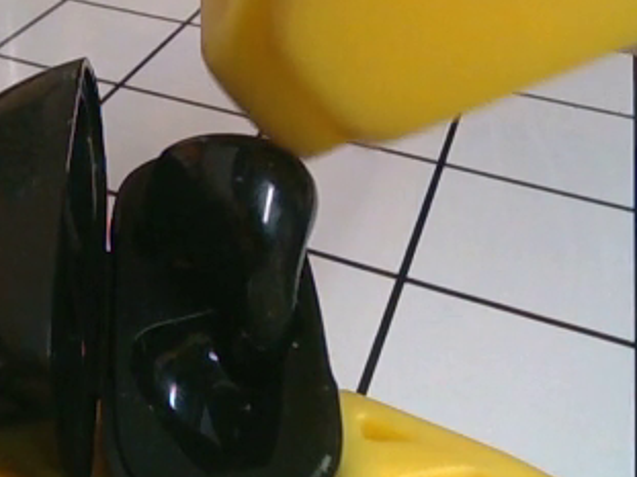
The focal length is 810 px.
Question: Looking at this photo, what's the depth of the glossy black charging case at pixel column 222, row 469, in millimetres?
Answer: 67 millimetres

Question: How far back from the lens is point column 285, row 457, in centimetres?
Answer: 6.8 centimetres

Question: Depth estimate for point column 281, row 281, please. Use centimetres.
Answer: 7.3 centimetres

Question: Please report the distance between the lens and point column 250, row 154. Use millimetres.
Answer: 75 millimetres

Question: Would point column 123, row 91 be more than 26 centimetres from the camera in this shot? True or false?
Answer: true

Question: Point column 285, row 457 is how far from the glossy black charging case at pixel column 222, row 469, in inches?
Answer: 0.2 inches

